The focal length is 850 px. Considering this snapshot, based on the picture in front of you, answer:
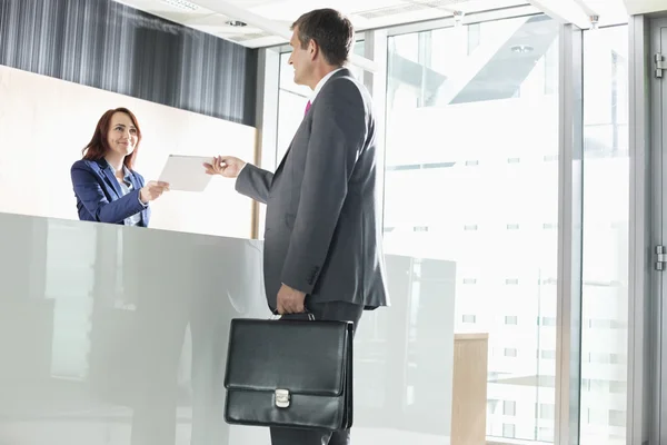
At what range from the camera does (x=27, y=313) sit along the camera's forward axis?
1.86 m

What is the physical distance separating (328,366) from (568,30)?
12.0 ft

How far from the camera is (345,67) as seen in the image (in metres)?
2.23

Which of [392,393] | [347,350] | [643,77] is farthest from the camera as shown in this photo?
[643,77]

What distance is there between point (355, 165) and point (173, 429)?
33.4 inches

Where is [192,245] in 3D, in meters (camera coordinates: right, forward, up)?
(-0.37, 2.25, -0.06)

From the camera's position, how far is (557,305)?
494 centimetres

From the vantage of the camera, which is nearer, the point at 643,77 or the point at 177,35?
the point at 643,77

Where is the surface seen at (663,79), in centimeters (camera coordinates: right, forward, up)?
(187, 479, 81)

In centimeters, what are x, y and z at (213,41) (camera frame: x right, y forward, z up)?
(-86, 610, 130)

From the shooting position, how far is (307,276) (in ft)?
6.67

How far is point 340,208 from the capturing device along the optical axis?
2.07 meters

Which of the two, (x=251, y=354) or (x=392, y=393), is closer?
(x=251, y=354)

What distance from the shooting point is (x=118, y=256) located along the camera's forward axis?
6.79ft

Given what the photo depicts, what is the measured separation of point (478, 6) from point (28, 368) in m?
4.11

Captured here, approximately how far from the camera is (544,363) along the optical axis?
198 inches

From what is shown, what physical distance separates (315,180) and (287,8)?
3605 mm

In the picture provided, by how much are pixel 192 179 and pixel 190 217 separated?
2992mm

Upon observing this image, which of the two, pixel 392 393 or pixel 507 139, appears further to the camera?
pixel 507 139

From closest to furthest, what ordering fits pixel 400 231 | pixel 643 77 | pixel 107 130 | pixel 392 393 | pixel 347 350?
pixel 347 350
pixel 392 393
pixel 107 130
pixel 643 77
pixel 400 231

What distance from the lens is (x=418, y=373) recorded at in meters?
3.28

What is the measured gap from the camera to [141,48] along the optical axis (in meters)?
5.57

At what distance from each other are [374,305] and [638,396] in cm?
303
